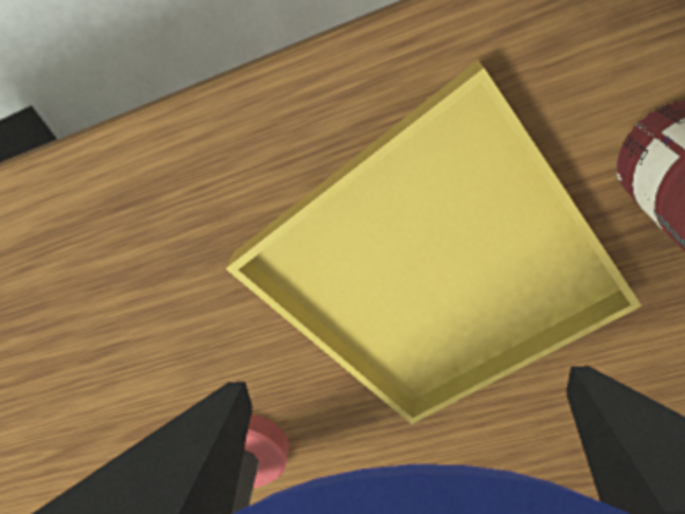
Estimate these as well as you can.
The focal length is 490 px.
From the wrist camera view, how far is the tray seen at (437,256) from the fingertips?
approx 8.7 inches
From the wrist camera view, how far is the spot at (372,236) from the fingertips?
approx 8.4 inches
